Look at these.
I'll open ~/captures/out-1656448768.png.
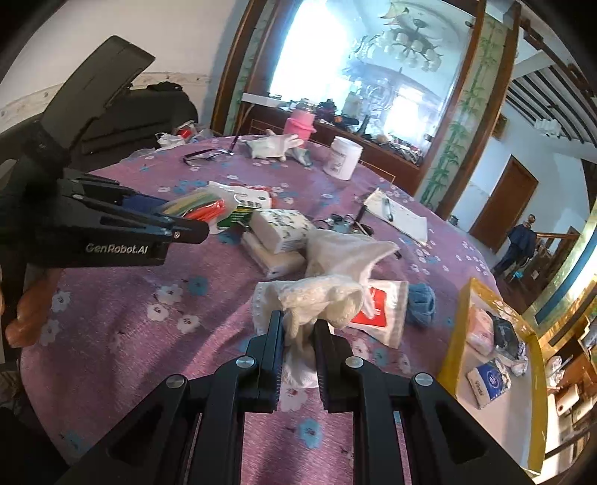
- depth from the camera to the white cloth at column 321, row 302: 12 centimetres.
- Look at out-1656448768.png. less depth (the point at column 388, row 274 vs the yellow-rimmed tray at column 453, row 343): The yellow-rimmed tray at column 453, row 343.
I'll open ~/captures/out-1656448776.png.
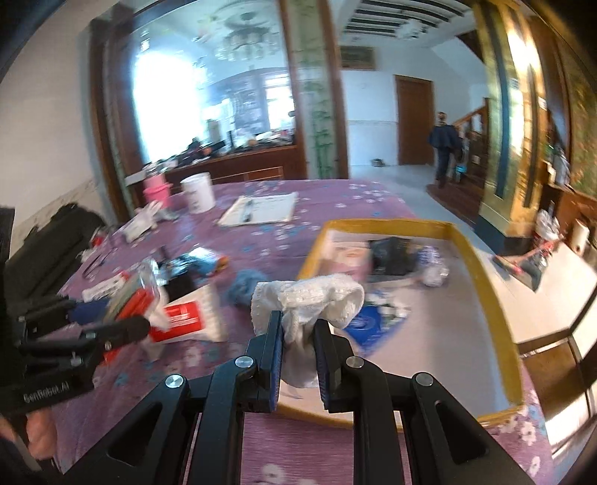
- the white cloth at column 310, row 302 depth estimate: 12 centimetres.
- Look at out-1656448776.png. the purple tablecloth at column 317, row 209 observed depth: 56 centimetres.
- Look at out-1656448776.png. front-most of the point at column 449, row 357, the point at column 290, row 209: The point at column 449, row 357.
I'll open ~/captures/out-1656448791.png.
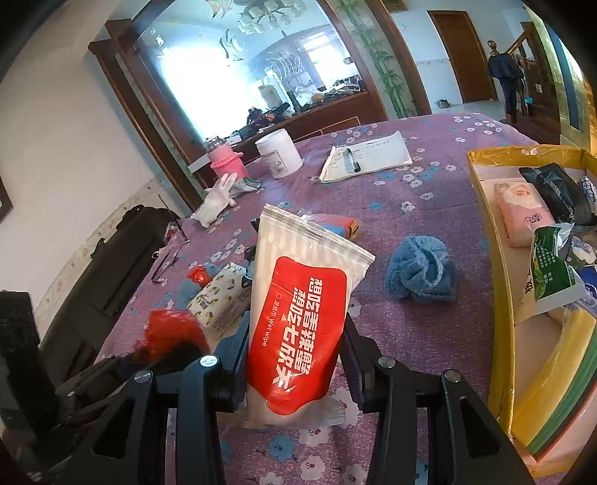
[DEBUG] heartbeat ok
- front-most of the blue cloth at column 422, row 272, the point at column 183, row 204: The blue cloth at column 422, row 272.
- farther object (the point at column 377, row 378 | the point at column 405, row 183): The point at column 405, row 183.
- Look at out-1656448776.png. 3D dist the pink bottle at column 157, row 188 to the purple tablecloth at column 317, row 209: 51 centimetres.
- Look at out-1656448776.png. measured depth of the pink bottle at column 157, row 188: 61 centimetres.
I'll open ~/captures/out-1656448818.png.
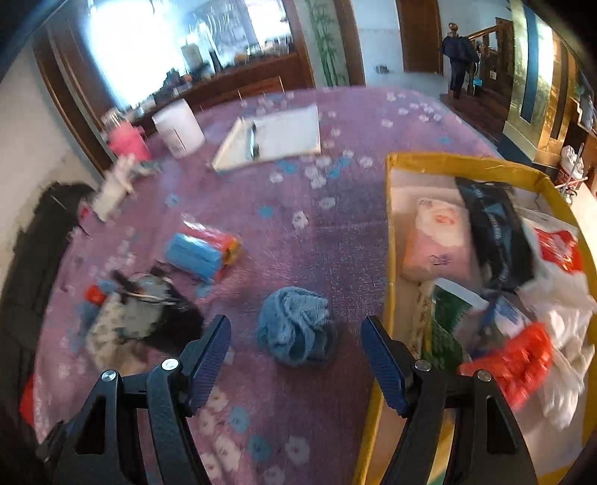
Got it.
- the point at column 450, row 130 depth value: 28 centimetres.
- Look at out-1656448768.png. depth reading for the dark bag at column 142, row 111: 89 centimetres.
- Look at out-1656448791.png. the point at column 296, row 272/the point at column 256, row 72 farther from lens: The point at column 256, row 72.
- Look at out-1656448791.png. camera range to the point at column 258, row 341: 9 centimetres.
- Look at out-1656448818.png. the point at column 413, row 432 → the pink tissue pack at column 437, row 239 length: 15 centimetres.
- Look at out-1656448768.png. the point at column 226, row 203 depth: 17 centimetres.
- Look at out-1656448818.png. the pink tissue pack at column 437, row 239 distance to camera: 15 centimetres.
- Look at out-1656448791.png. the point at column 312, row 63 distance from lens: 93 centimetres.
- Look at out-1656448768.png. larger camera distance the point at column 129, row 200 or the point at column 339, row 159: The point at column 339, row 159.
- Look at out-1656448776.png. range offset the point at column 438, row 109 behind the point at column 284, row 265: 305 centimetres.
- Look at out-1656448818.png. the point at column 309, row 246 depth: 21 centimetres.
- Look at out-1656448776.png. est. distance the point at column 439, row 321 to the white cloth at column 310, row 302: 19 centimetres.
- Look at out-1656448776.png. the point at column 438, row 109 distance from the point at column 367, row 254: 536 centimetres.
